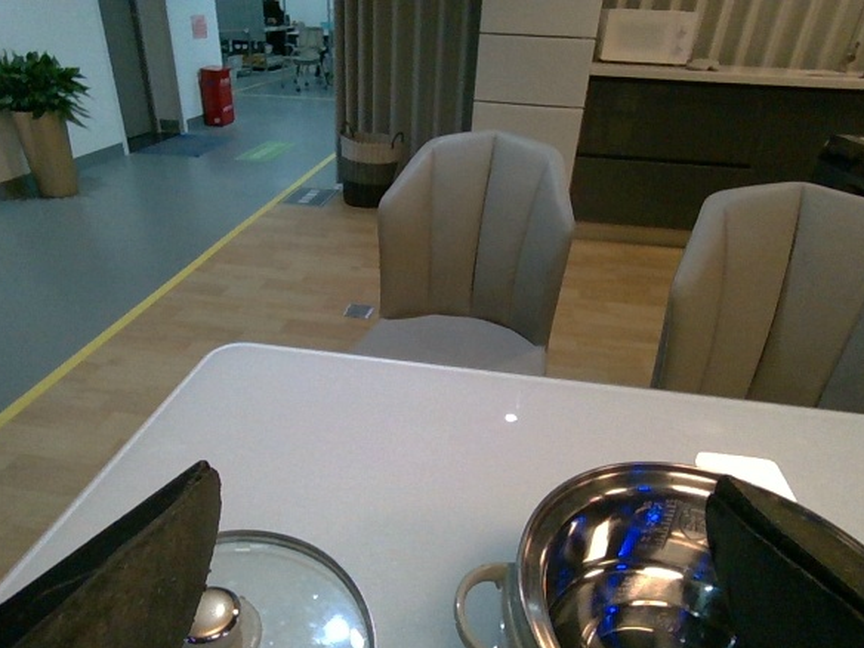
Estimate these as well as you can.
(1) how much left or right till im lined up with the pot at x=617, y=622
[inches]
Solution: 5.7 right
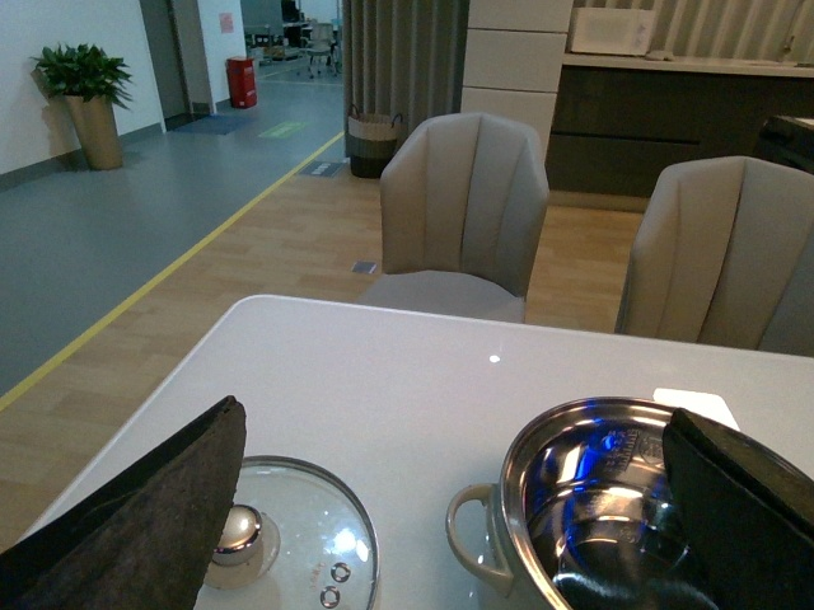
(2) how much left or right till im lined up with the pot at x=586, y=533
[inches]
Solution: 5.6 right
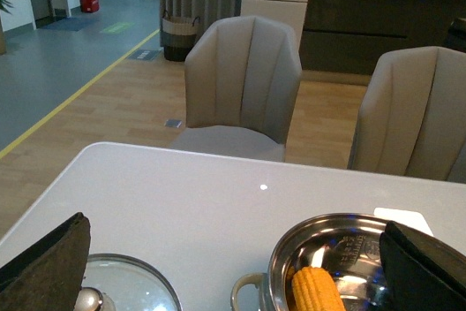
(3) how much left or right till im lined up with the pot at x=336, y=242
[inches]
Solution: 6.2 right
